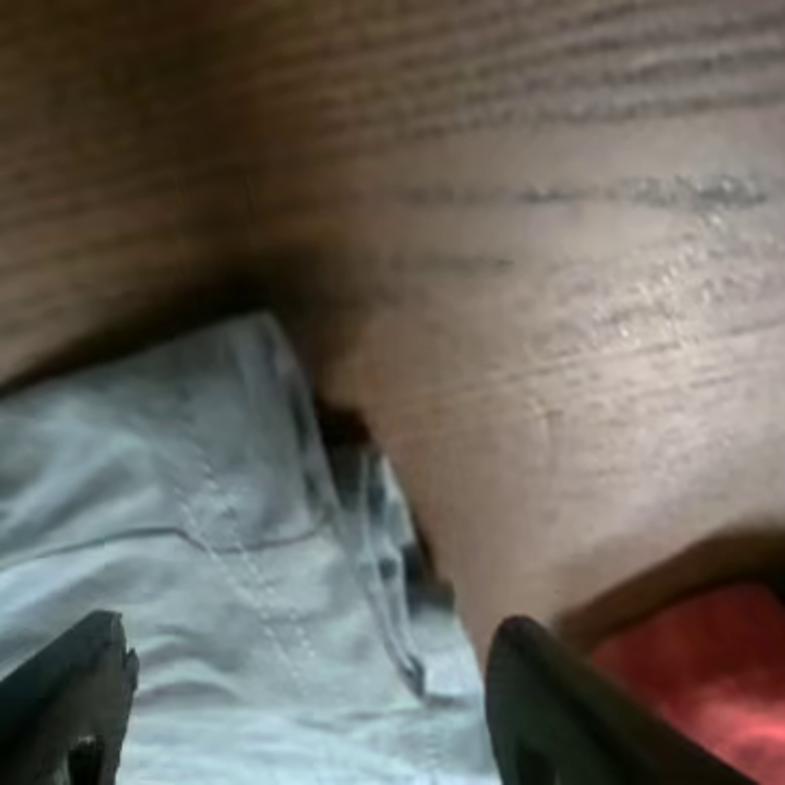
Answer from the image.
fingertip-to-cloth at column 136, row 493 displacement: Left: 2.8 cm, up: 0.7 cm and forward: 2.7 cm
